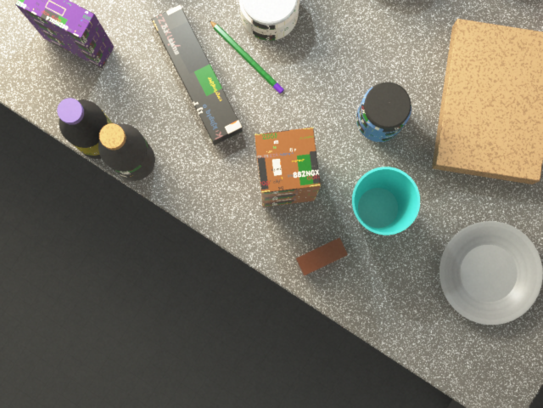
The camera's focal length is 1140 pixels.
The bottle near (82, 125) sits 143 cm from the camera.
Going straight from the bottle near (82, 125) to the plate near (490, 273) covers 60 cm.
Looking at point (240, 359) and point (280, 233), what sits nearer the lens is point (280, 233).
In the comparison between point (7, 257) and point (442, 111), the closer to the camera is point (442, 111).
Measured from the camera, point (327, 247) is 158 cm away.
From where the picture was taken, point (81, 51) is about 156 cm away.
